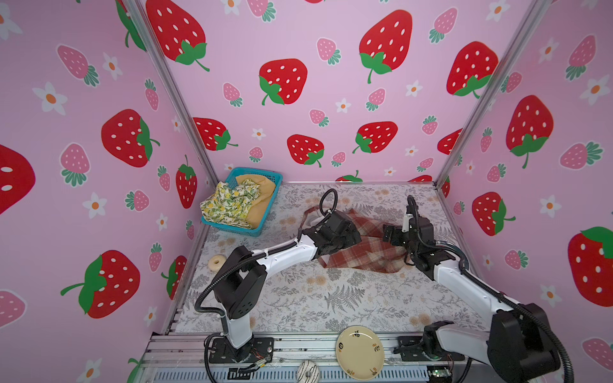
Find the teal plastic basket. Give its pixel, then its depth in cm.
(256, 231), 94.1 cm
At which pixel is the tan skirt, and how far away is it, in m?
(257, 214), 1.095 m
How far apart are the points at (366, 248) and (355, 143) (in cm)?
49.2
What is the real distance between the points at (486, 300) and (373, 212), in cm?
67.6
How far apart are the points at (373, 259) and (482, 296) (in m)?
0.454
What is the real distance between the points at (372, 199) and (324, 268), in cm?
46.1
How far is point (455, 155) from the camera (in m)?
1.117
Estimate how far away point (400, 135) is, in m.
1.070
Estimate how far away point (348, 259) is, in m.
0.934
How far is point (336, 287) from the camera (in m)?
0.889
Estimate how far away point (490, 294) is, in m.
0.479
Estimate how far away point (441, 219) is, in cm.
110.5
